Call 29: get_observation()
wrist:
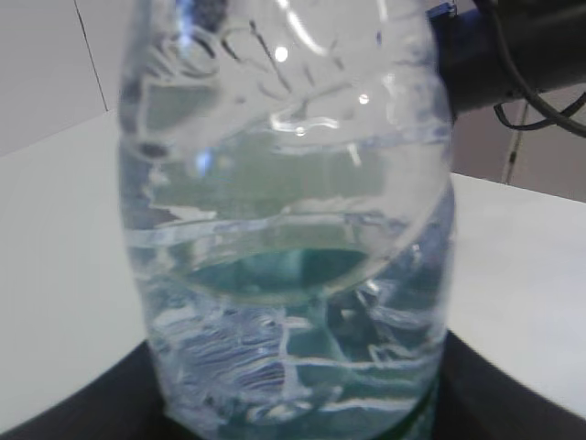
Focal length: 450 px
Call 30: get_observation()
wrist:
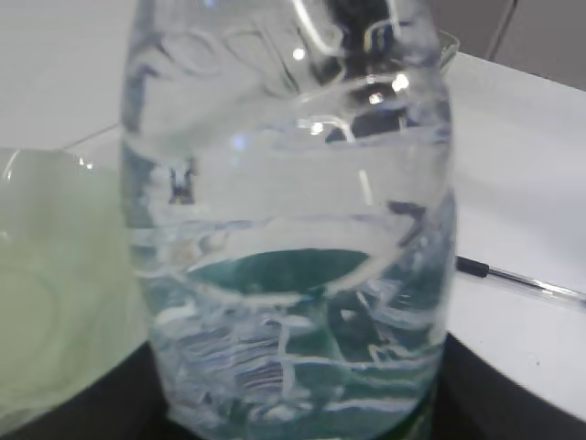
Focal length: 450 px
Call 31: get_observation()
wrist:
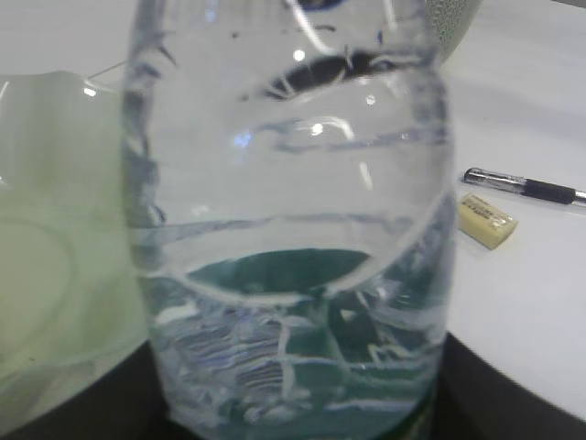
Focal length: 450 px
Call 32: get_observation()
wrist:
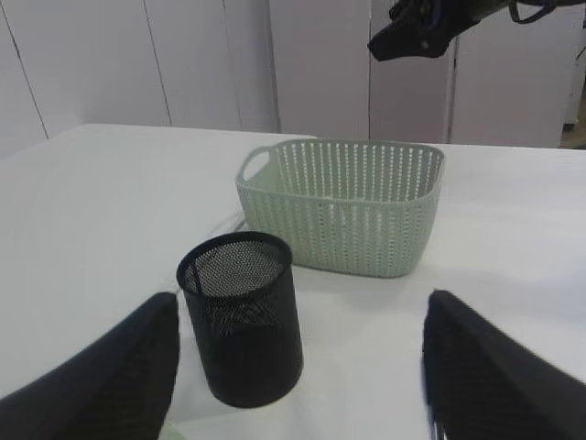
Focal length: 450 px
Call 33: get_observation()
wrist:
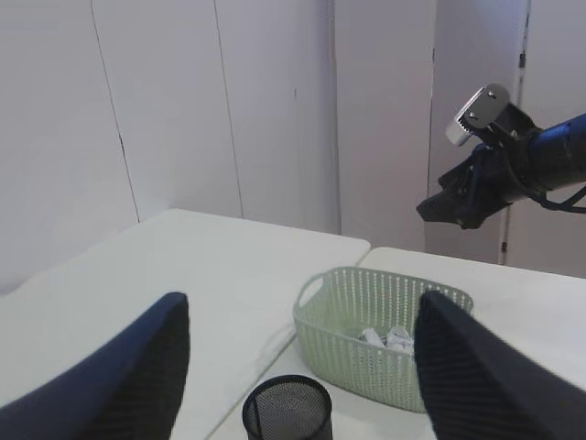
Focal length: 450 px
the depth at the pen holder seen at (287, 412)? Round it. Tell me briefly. Depth: 46 cm.
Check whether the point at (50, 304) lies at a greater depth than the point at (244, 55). no
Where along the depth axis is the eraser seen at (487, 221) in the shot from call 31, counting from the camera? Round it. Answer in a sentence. The eraser seen at (487, 221) in the shot from call 31 sits about 26 cm away.
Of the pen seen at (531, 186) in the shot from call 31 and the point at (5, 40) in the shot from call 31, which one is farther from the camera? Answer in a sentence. The point at (5, 40) in the shot from call 31, it's more distant.
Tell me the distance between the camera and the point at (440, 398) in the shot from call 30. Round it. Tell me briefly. It's roughly 8 cm from the lens.
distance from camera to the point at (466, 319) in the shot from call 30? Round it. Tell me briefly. It's about 31 cm away.
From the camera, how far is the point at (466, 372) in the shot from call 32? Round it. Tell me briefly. Around 9 cm.
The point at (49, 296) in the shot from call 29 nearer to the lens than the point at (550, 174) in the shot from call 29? yes
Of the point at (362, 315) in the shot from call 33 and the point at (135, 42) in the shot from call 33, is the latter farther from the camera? yes
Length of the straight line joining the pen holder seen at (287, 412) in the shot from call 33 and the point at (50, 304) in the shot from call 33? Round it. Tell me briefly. The distance is about 57 cm.
